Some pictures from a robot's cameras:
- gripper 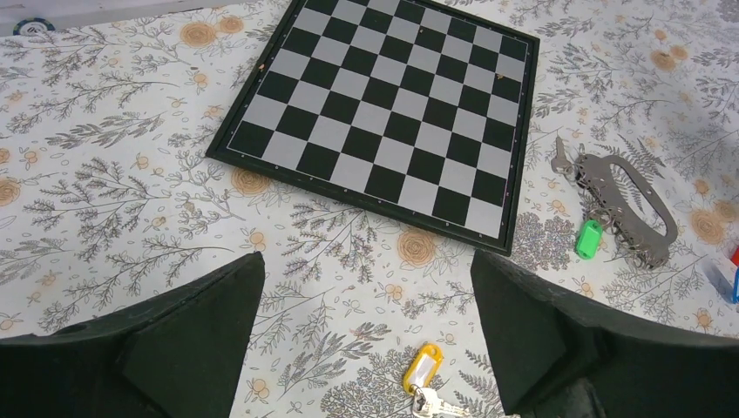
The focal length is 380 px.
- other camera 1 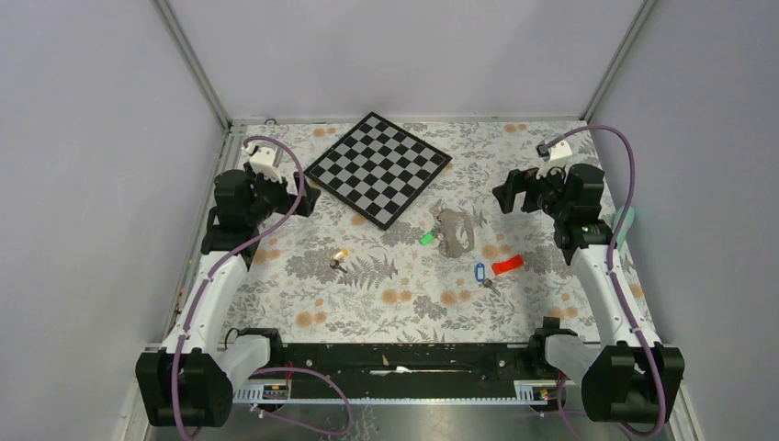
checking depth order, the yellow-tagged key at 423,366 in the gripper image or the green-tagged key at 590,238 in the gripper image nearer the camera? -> Of the yellow-tagged key at 423,366 in the gripper image and the green-tagged key at 590,238 in the gripper image, the lower depth value goes to the yellow-tagged key.
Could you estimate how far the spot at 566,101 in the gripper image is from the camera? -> The camera sees the spot at 566,101 in the gripper image at a depth of 19.3 in.
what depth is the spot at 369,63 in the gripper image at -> The spot at 369,63 in the gripper image sits 17.2 in from the camera.
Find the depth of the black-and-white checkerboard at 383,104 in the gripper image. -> The estimated depth of the black-and-white checkerboard at 383,104 in the gripper image from the camera is 16.4 in.
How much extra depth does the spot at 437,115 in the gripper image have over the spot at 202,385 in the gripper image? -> The extra depth of the spot at 437,115 in the gripper image over the spot at 202,385 in the gripper image is 12.8 in.
